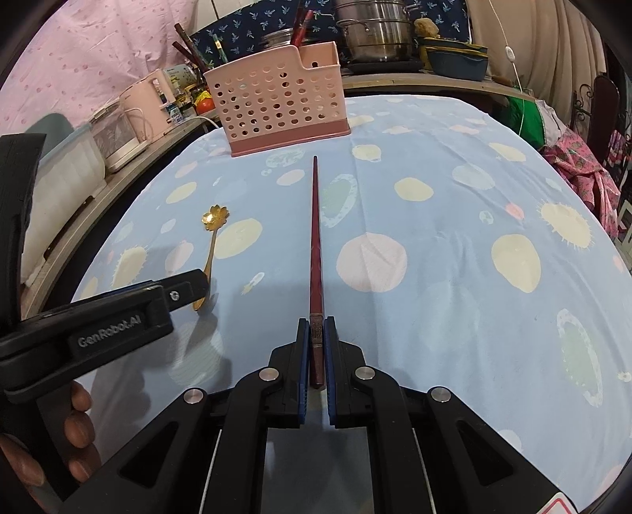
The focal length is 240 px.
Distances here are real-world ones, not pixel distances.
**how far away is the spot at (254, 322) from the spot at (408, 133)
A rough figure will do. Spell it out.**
Thirty centimetres.

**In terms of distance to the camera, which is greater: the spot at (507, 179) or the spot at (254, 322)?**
The spot at (507, 179).

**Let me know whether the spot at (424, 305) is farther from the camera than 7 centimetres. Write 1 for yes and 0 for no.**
1

